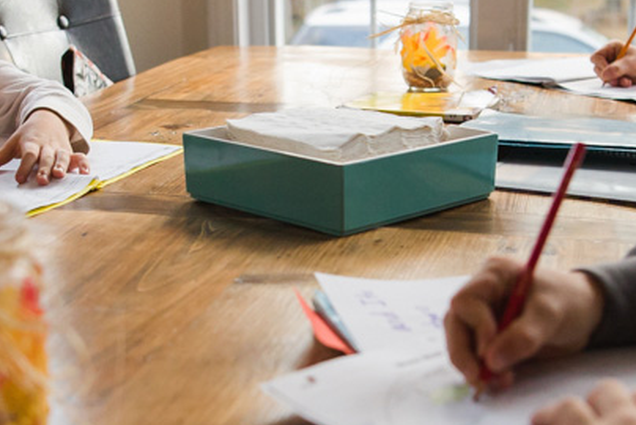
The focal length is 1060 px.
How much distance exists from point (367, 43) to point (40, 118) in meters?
1.97

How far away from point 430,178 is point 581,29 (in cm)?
215

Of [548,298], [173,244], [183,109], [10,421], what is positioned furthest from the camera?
[183,109]

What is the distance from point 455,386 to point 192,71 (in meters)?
1.42

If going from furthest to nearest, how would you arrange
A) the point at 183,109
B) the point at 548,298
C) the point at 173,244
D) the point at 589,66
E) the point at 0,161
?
the point at 589,66
the point at 183,109
the point at 0,161
the point at 173,244
the point at 548,298

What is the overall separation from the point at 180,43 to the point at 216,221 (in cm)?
241

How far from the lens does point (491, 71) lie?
6.47 feet

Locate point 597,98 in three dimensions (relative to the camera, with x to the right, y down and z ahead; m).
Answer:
(0.46, -0.19, 1.70)

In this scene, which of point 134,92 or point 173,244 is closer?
point 173,244

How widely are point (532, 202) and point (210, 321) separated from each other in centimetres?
44

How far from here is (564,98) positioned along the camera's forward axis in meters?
1.71

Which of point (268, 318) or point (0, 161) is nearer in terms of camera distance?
point (268, 318)

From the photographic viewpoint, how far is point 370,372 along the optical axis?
66cm

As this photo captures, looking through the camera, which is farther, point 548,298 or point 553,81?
point 553,81

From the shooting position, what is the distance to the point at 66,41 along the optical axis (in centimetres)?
213

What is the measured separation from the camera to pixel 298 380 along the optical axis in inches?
25.4

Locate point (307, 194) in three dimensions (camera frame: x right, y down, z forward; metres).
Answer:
(-0.01, -0.02, 0.97)

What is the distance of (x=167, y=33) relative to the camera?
331cm

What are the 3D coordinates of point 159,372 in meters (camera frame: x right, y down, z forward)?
(-0.10, 0.10, 0.67)

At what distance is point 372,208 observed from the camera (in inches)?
38.5

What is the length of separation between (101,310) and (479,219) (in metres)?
0.40

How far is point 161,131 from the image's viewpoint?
4.77 ft

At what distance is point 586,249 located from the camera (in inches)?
35.7
